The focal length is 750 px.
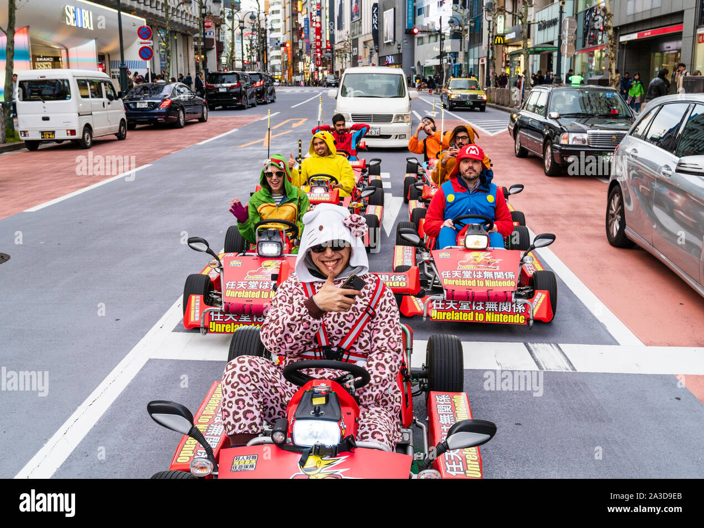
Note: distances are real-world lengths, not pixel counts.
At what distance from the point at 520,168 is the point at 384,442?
14.1m

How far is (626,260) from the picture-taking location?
846 cm

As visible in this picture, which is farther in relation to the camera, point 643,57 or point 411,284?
point 643,57

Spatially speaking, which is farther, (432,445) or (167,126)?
(167,126)

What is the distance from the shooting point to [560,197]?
12.8 m

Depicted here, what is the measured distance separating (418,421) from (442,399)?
8.1 inches

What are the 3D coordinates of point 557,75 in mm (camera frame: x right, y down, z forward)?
(10892, -9943, 39458)

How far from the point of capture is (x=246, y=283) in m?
5.98

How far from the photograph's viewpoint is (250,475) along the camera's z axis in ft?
9.99

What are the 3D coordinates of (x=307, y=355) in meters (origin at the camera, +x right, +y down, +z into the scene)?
(-0.23, 0.47, 3.78)

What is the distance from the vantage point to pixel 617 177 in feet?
28.8

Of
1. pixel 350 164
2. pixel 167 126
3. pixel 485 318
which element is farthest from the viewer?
pixel 167 126

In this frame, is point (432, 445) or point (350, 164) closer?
point (432, 445)

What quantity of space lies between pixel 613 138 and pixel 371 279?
11612mm

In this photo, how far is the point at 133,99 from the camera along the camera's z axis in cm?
2658

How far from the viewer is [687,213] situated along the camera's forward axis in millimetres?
6435

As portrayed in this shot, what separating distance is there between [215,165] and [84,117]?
18.6ft

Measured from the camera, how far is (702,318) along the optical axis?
6474 mm

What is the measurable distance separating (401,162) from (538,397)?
13.6 meters

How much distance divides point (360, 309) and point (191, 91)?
90.9 ft

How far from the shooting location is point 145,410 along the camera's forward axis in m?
4.69

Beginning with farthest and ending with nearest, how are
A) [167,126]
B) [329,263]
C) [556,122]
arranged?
[167,126], [556,122], [329,263]

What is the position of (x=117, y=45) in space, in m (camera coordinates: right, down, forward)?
(-12.87, -12.04, 40.98)
